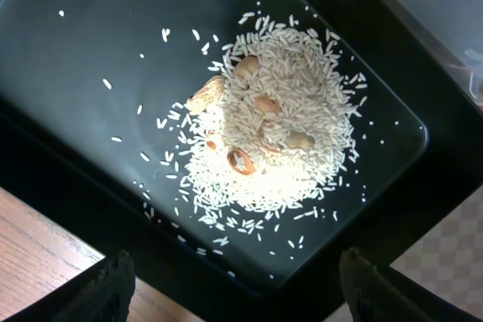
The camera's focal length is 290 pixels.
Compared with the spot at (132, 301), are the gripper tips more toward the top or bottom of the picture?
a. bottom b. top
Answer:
b
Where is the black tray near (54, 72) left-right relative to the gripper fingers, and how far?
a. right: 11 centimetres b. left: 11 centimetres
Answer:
b
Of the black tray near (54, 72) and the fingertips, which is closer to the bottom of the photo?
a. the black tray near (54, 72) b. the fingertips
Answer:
b
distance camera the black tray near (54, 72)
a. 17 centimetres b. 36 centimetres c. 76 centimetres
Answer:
a
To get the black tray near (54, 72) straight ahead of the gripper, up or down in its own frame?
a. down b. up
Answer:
b
